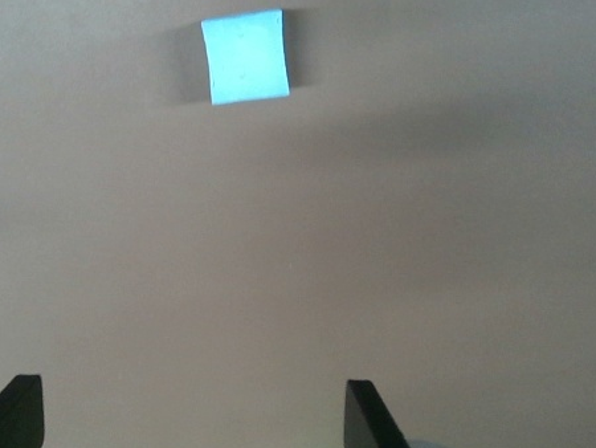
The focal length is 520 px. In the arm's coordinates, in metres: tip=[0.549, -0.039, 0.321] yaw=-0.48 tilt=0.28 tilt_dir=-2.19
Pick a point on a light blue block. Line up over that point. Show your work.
Light blue block: at (244, 44)
Going straight down, the gripper lands at: (228, 155)
Offset right in the picture ≈ 0.016 m
Offset up in the picture ≈ 0.100 m
Picture right, in the arm's axes = (cos(yaw), sin(yaw)) = (cos(-0.48), sin(-0.48)) = (0.887, -0.462)
Picture up, in the arm's axes = (-sin(yaw), cos(yaw)) = (0.462, 0.887)
Move = offset right × picture right + offset up × picture up = 0.016 × (0.887, -0.462) + 0.100 × (0.462, 0.887) = (0.060, 0.081) m
Target = tip + move = (0.549, -0.039) + (0.060, 0.081) = (0.609, 0.042) m
Distance to move = √(0.060² + 0.081²) = 0.101 m
Lined up to begin with (within 0.02 m)? 0.101 ≥ 0.02, so no
